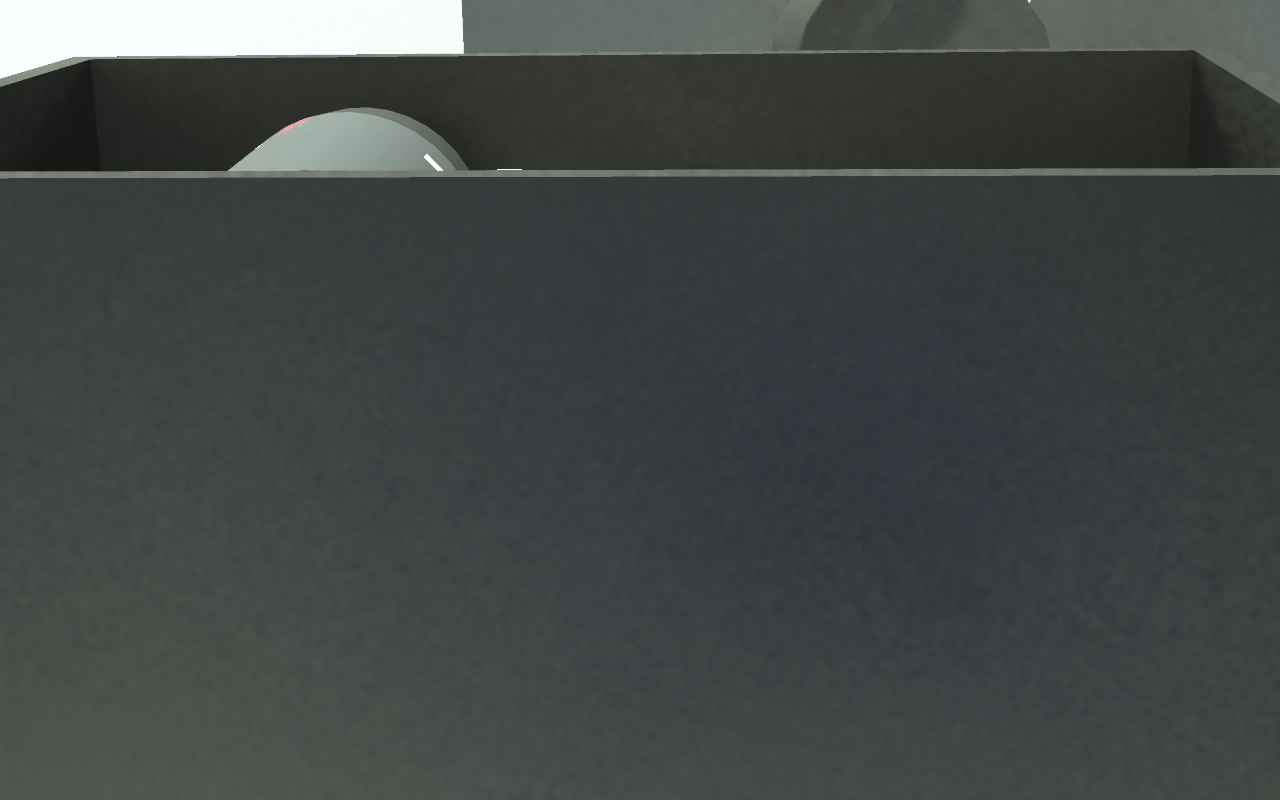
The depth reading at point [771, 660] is three hundred fifty-nine millimetres.
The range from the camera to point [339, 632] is three hundred sixty-six millimetres.
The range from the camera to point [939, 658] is three hundred fifty-six millimetres.
